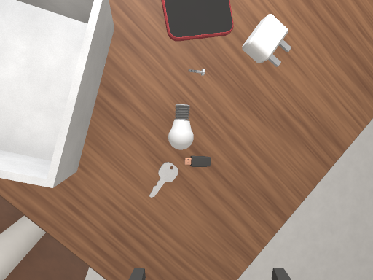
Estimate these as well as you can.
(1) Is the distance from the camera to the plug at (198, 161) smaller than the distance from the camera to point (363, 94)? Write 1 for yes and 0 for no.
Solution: 1
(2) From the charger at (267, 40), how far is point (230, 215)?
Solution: roughly 20 centimeters
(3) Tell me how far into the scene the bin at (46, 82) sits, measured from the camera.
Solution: 25 centimeters.
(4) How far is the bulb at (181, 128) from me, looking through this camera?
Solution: About 26 centimeters.
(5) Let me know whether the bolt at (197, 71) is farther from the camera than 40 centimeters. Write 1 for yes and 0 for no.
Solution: 0
